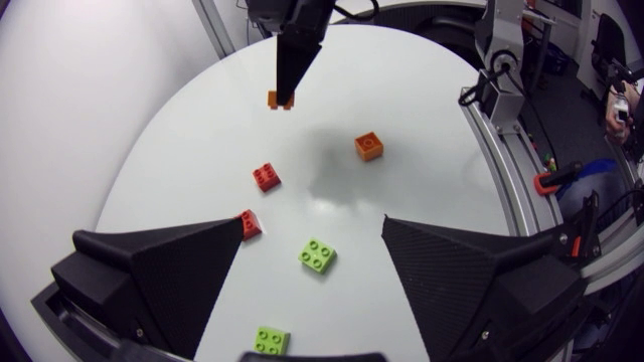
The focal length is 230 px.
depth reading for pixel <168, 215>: 35 cm
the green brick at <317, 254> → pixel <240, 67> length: 62 cm
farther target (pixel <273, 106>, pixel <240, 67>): pixel <240, 67>
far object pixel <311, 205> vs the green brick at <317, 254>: pixel <311, 205>
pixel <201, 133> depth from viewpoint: 48 cm
